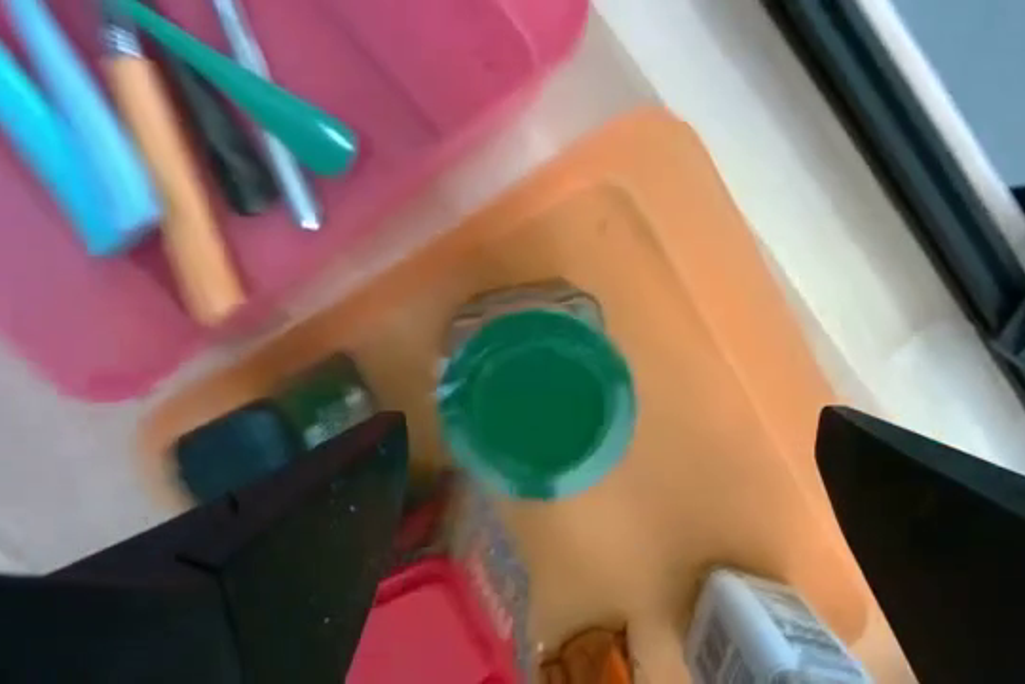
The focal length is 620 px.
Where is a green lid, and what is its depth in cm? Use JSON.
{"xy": [534, 403], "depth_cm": 13.8}
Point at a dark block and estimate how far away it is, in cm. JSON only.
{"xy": [251, 447], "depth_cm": 15.9}
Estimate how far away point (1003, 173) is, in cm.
24.2
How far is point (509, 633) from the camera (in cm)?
18.5
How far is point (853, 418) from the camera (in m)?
0.107
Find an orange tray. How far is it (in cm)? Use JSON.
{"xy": [712, 247], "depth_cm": 24.8}
